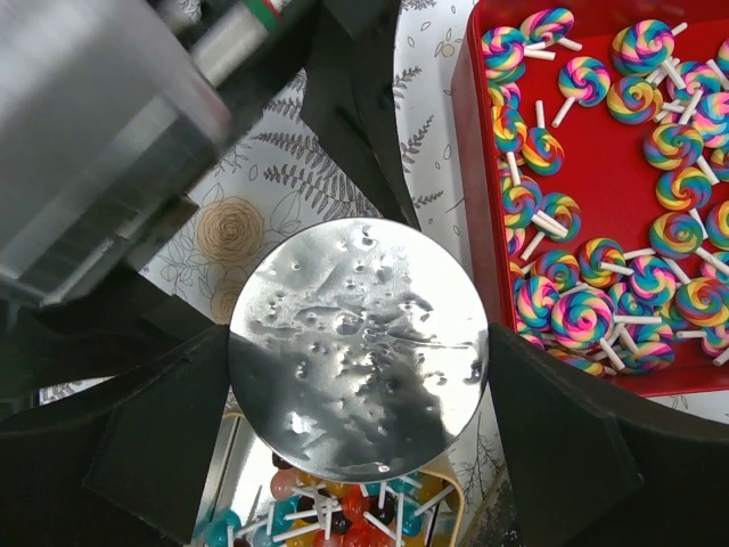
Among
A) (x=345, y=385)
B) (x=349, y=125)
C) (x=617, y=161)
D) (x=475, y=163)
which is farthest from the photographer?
(x=617, y=161)

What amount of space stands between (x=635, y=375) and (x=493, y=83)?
161 mm

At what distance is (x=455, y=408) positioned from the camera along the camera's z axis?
138mm

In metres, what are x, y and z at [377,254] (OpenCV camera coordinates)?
(0.004, -0.008, 0.144)

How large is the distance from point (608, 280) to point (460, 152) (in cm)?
10.2

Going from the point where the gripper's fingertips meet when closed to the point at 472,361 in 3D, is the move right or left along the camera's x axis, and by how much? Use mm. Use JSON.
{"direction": "right", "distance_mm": 35}

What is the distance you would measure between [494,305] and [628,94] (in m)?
0.139

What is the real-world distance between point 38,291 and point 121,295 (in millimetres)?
101

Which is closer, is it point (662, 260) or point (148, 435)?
point (148, 435)

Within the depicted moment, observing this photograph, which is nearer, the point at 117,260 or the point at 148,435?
the point at 148,435

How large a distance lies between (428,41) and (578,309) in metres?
0.167

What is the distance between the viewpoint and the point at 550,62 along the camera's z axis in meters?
0.241

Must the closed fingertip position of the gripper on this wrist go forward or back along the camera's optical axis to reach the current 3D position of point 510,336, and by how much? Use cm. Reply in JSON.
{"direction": "back", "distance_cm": 2.0}

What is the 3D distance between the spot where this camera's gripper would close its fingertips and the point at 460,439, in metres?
0.121

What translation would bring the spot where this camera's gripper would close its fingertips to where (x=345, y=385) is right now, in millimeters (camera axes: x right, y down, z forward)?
(-5, 14, -10)

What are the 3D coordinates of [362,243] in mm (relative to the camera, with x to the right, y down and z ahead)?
(-1, -11, 144)

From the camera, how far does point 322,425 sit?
0.451ft

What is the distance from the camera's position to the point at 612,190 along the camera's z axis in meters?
0.237

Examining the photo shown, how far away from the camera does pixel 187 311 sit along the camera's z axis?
0.181m

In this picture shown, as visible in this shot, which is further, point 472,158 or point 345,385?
point 472,158

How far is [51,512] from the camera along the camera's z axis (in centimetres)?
6.3

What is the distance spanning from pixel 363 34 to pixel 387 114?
0.138ft

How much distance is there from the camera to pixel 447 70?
0.818 feet

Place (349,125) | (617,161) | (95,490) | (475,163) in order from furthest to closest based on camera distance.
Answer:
(617,161) > (475,163) > (349,125) > (95,490)

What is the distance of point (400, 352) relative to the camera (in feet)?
0.458

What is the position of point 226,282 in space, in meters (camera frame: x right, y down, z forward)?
(-0.077, 0.002, 0.249)

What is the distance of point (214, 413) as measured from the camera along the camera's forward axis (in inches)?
4.90
